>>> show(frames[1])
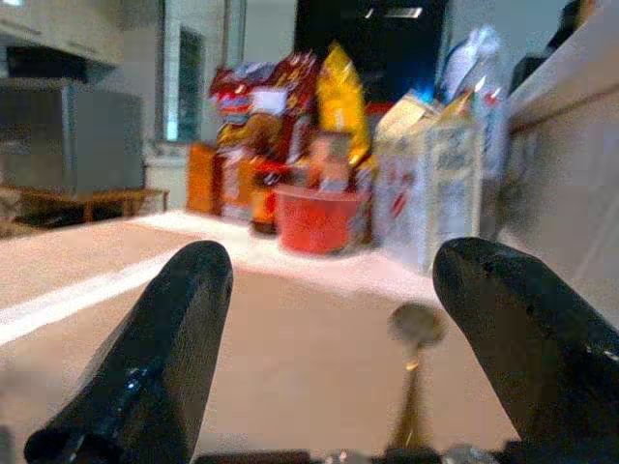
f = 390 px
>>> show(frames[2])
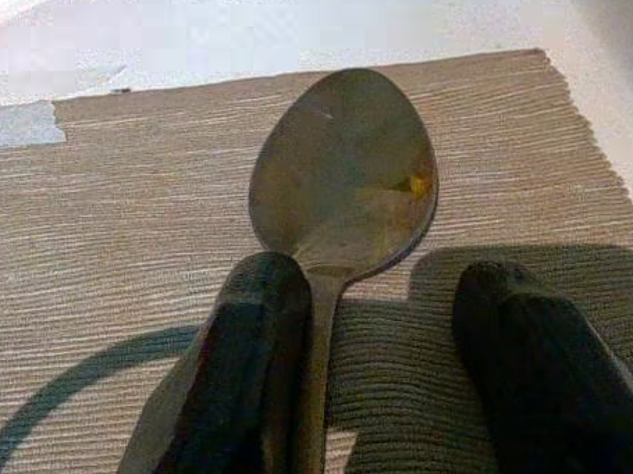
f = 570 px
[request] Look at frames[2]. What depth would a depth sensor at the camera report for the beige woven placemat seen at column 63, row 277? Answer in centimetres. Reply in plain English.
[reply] 12.7 cm or so.
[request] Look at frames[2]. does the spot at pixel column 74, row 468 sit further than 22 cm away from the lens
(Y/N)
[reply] N
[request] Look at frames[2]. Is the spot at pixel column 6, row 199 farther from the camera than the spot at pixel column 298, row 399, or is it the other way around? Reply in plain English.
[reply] I think the spot at pixel column 6, row 199.
